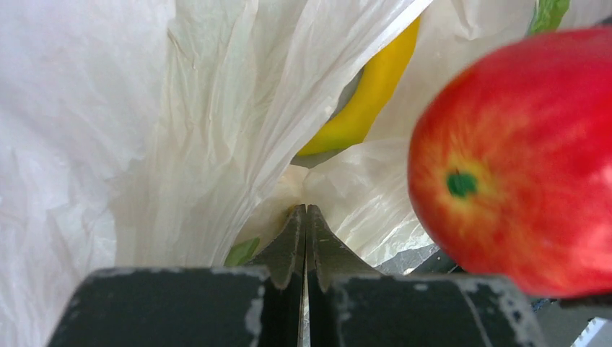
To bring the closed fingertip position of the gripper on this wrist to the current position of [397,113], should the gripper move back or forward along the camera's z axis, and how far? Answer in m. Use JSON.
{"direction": "forward", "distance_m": 0.020}

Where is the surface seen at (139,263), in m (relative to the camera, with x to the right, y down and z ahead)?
(-0.088, 0.045, 0.159)

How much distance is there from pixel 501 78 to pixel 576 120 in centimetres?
1.9

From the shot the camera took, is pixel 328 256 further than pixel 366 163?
No

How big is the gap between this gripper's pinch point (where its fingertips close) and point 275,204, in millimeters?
16

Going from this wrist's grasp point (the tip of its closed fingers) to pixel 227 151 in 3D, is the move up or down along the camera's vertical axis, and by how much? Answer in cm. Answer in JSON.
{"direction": "up", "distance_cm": 3.0}

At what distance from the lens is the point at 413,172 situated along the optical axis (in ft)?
0.327

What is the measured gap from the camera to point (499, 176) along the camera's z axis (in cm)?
7.7

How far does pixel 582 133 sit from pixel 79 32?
0.185m

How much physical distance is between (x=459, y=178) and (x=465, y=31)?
0.370ft

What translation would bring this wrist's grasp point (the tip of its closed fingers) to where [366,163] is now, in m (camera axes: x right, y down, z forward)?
(0.030, -0.024, 0.007)

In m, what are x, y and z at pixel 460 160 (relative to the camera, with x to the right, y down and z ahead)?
(0.040, -0.004, 0.084)

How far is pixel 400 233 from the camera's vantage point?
15.8cm

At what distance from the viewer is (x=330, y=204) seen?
0.508 feet

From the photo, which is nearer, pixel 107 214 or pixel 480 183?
pixel 480 183

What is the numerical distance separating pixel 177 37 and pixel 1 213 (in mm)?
111

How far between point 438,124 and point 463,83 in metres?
0.013

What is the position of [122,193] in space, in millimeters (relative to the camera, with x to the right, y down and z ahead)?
(-93, 9, 152)

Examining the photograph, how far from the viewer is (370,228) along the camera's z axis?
6.06 inches

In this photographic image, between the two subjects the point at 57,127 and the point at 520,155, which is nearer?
the point at 520,155

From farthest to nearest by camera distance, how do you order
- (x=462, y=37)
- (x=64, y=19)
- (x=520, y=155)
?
(x=462, y=37)
(x=64, y=19)
(x=520, y=155)

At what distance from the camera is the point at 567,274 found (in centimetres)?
7.4

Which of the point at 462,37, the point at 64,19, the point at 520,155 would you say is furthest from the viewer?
the point at 462,37

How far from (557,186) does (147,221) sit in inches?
6.47

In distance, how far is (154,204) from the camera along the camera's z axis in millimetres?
156

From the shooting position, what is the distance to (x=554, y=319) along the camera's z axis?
0.260 metres

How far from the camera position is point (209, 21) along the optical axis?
5.82 inches
